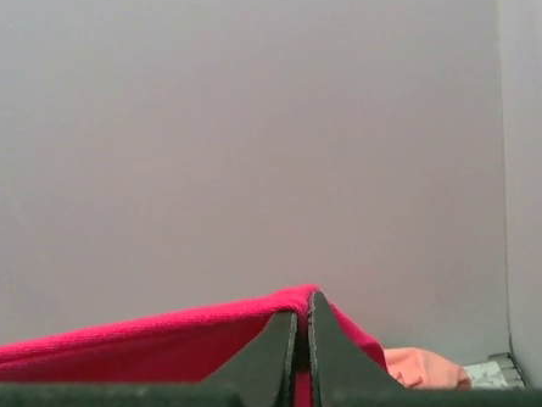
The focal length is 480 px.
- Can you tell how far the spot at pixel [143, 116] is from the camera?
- 0.771 meters
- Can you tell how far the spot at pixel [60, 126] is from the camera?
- 0.791 meters
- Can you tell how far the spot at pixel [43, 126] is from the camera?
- 0.794 meters
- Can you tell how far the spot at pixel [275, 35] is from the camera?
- 0.705 meters
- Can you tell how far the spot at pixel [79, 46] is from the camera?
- 0.745 meters
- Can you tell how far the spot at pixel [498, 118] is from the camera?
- 0.712 meters
